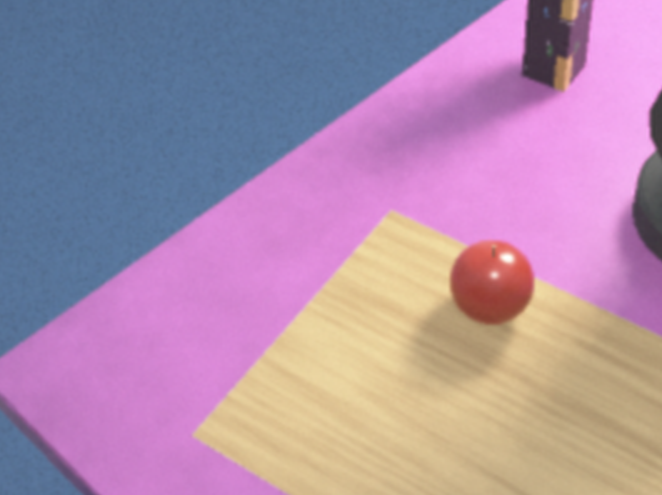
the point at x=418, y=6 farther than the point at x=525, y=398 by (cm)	163
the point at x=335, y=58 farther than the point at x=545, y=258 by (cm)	145
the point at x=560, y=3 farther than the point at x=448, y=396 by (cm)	13
